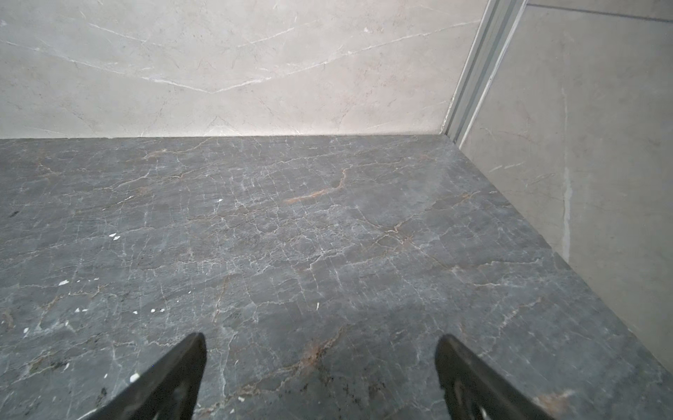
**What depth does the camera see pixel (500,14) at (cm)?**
34.7 cm.

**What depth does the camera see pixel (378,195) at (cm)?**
30.8 cm.

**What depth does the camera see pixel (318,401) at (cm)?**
15.7 cm.

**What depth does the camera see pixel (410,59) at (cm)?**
39.2 cm.

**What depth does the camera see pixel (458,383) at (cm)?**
8.0 cm.

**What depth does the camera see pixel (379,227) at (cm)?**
26.9 cm.

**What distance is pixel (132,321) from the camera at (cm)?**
18.9 cm.

